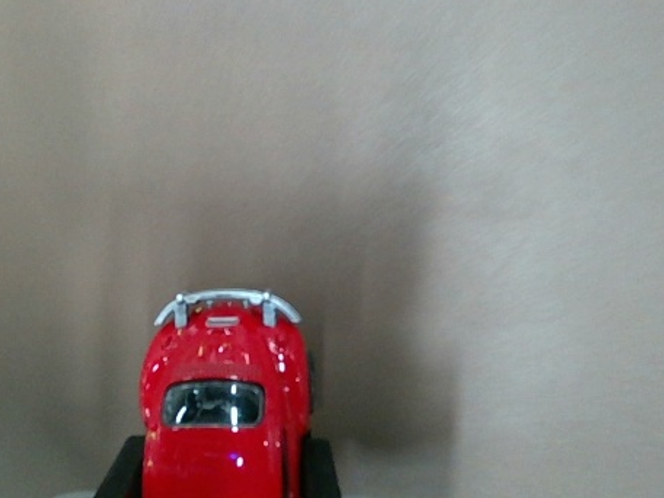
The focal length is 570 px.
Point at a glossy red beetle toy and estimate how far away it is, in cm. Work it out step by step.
Location: (224, 389)
Endpoints: (144, 452), (300, 452)
Size in the image = 300 - 144 = 156 px
Real size ≈ 3.8 cm
Depth = focal length · real size / size in the image = 570 · 3.8 / 156 = 13.9 cm
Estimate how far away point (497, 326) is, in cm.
15.4
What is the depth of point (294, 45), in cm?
15.6
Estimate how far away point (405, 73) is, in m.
0.152
